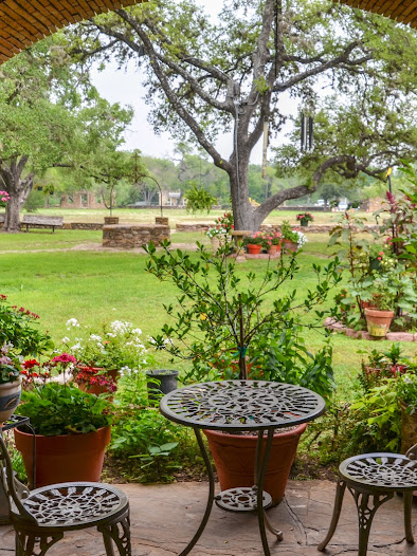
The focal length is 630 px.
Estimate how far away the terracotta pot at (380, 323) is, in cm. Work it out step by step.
Edge pixels: (379, 309), (379, 338)
Physical size: about 30.4 cm
Apparent size = 338 - 309 = 29 px
Distance = focal length * physical size / apparent size = 630 * 30.4 / 29 = 660.4 cm
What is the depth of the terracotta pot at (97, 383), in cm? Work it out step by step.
Edge pixels: (75, 377), (117, 383)
Physical size: about 26.6 cm
Apparent size = sqrt((117 - 75)^2 + (383 - 377)^2) = 42 px
Distance = focal length * physical size / apparent size = 630 * 26.6 / 42 = 399.0 cm
